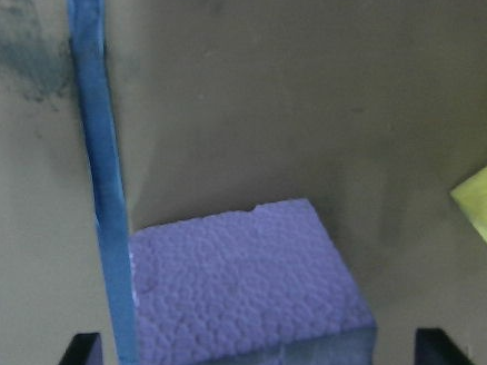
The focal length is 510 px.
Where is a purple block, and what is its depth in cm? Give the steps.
Position in the image: (231, 284)
Edge pixels: (136, 304), (340, 259)
Span in pixels = √((340 − 136)² + (304 − 259)²) = 209 px
Physical span ≈ 5.7 cm
Distance = focal length × physical span ÷ span in pixels = 510 × 5.7 ÷ 209 = 13.9 cm
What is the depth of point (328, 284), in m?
0.134
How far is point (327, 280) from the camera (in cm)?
13.5
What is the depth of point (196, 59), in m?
0.145
